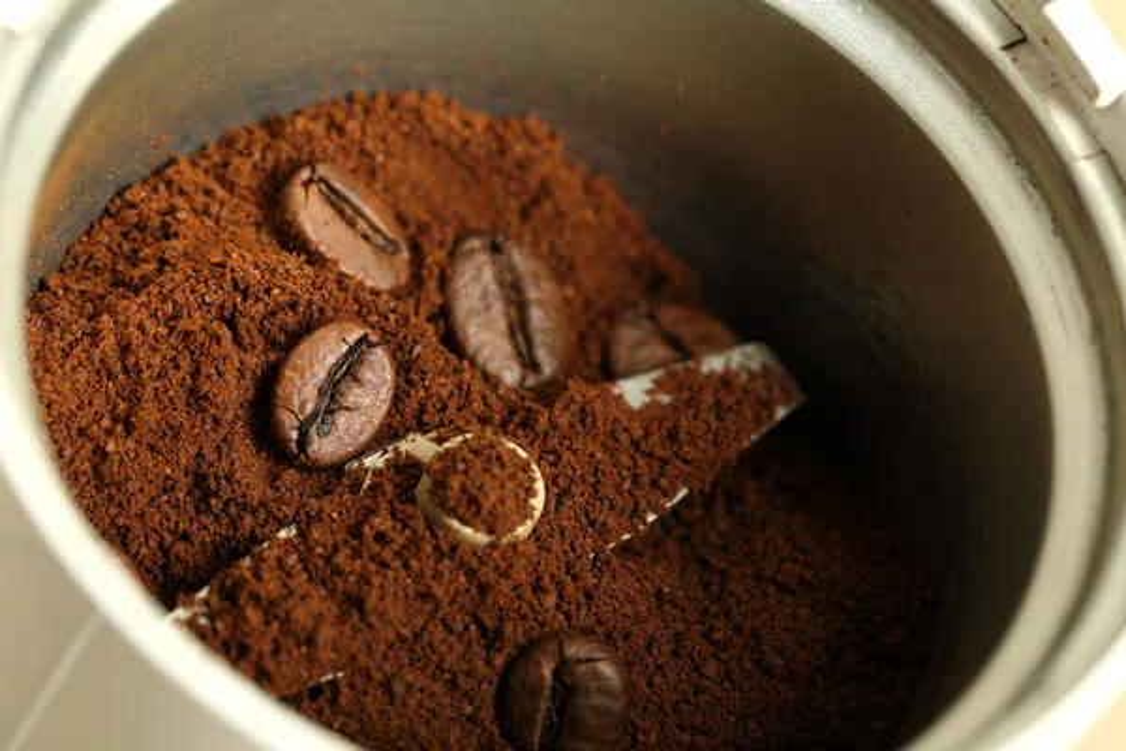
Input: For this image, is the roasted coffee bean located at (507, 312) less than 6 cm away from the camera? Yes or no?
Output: No.
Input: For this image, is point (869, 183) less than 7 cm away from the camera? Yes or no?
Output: No.
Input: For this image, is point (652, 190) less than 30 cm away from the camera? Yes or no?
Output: Yes.
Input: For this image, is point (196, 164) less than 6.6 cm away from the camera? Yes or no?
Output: No.
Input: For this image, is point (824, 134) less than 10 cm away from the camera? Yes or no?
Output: No.
